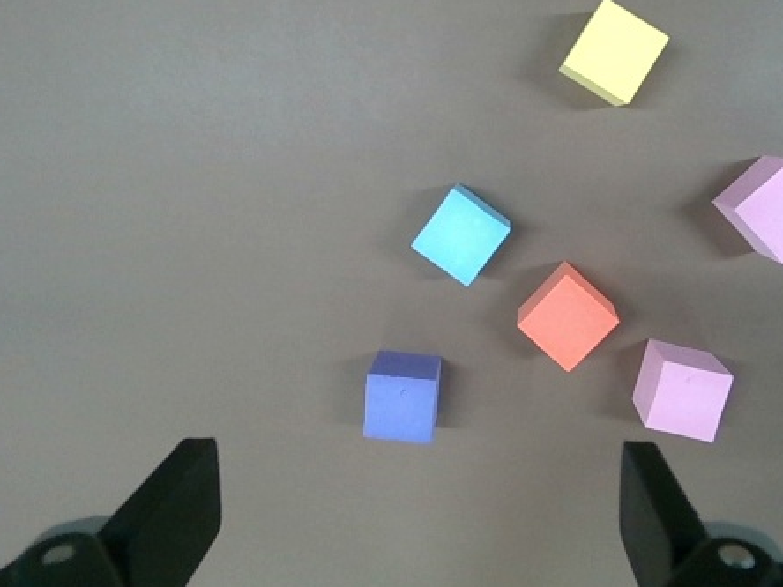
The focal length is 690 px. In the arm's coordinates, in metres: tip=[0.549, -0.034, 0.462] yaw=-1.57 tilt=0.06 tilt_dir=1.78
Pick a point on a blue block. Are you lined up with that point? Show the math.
Blue block: pixel (466, 231)
Spot straight below the gripper: (479, 247)
Error right in the image ≈ -0.010 m
Error up in the image ≈ 0.014 m
Image right, in the arm's axes = (cos(yaw), sin(yaw)) = (cos(-1.57), sin(-1.57)) = (0.001, -1.000)
Image up, in the arm's axes = (-sin(yaw), cos(yaw)) = (1.000, 0.001)
Move = error right × image right + error up × image up = -0.010 × (0.001, -1.000) + 0.014 × (1.000, 0.001) = (0.014, 0.010) m
New position = tip + move = (0.549, -0.034) + (0.014, 0.010) = (0.563, -0.024) m
Length of the move = √(0.014² + 0.010²) = 0.017 m
Lined up (within 0.02 m)? 0.017 < 0.02, so yes
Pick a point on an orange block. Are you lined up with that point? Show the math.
Orange block: pixel (568, 316)
Spot straight below the gripper: (479, 247)
Error right in the image ≈ 0.074 m
Error up in the image ≈ -0.059 m
Image right, in the arm's axes = (cos(yaw), sin(yaw)) = (cos(-1.57), sin(-1.57)) = (0.001, -1.000)
Image up, in the arm's axes = (-sin(yaw), cos(yaw)) = (1.000, 0.001)
Move = error right × image right + error up × image up = 0.074 × (0.001, -1.000) + (-0.059) × (1.000, 0.001) = (-0.059, -0.074) m
New position = tip + move = (0.549, -0.034) + (-0.059, -0.074) = (0.490, -0.108) m
Length of the move = √((-0.059)² + (-0.074)²) = 0.095 m
Lined up (within 0.02 m)? 0.095 ≥ 0.02, so no
